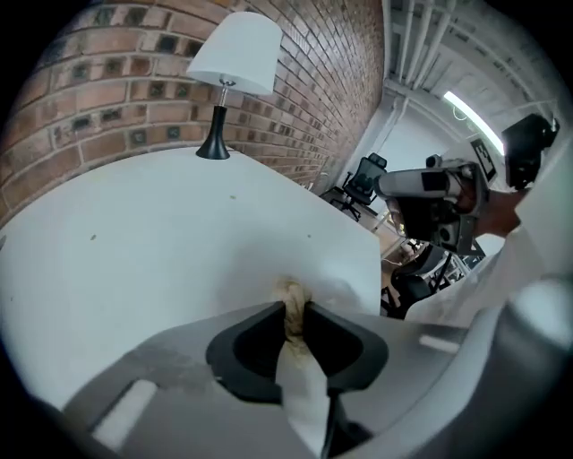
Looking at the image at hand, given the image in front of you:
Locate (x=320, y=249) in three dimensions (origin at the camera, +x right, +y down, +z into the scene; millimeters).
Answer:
(45, 21, 197)

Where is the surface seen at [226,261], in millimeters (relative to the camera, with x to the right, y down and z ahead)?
(-66, 27, 130)

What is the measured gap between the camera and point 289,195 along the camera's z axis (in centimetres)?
28.9

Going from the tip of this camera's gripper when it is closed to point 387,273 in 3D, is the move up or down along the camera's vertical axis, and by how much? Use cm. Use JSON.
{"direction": "down", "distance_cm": 50.3}

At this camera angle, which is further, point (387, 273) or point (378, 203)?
point (378, 203)

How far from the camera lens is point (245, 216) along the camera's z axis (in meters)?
0.190

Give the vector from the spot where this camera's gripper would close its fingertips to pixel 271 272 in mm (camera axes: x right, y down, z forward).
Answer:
(-28, -13, 31)

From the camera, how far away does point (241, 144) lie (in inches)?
19.20

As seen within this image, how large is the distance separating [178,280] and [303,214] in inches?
8.41

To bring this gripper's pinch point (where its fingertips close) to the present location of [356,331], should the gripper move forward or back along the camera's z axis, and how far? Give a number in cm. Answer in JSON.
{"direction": "back", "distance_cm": 5.4}

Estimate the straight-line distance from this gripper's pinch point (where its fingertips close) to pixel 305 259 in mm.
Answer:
67

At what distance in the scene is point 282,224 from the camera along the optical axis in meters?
0.207

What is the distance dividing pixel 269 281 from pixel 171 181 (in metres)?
0.242

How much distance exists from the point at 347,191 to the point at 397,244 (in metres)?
1.129

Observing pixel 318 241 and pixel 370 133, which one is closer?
pixel 318 241

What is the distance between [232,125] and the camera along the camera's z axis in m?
0.397

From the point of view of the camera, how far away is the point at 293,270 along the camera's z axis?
0.153m

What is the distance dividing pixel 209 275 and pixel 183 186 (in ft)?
0.582

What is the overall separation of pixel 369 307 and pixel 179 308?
0.205 meters

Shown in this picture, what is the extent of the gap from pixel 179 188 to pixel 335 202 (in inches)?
107.08

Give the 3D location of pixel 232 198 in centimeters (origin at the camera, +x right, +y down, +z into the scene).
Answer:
(-9.6, -6.1, 20.9)

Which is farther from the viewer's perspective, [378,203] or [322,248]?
[378,203]

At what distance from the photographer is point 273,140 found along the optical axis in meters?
0.619

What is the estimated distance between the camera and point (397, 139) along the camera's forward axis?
2.003 m

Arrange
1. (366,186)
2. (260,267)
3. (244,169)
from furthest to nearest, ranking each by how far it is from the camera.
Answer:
1. (366,186)
2. (244,169)
3. (260,267)

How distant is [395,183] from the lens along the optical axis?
114 mm

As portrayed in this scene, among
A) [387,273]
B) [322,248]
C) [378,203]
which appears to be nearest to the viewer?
[322,248]
